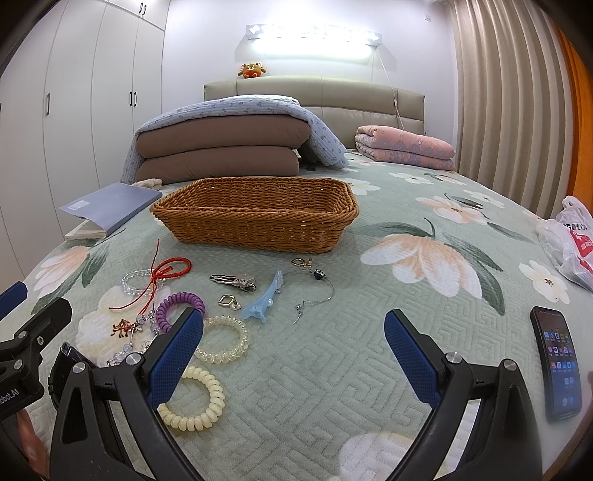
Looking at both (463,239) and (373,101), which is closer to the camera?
(463,239)

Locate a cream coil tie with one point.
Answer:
(196, 403)

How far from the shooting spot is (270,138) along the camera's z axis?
694 mm

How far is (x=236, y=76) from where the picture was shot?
1.533 metres

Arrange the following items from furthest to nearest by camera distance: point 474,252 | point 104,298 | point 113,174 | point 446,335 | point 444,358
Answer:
point 113,174 → point 474,252 → point 104,298 → point 446,335 → point 444,358

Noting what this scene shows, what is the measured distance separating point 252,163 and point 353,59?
5.593 ft

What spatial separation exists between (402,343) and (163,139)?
0.849m

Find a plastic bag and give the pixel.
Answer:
(571,241)

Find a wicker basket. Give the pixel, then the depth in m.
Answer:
(259, 218), 0.250 m

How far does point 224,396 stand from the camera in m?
0.127

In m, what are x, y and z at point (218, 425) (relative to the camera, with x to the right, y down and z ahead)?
(-0.050, 0.117, 0.108)

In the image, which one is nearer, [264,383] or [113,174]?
[264,383]

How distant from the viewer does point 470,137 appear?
4.712 ft

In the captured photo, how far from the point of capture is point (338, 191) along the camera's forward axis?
0.379 m

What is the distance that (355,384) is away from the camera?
0.453 ft

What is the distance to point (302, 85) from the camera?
144.7cm

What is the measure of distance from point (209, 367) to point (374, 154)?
1.365 metres

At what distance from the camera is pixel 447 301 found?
20.6 centimetres

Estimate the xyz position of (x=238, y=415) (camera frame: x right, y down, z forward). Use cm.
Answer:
(-3.8, 11.2, 11.7)

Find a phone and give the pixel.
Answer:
[560, 366]

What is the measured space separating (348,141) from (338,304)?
5.676 ft

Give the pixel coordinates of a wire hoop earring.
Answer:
(315, 289)

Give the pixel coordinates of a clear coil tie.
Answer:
(222, 340)
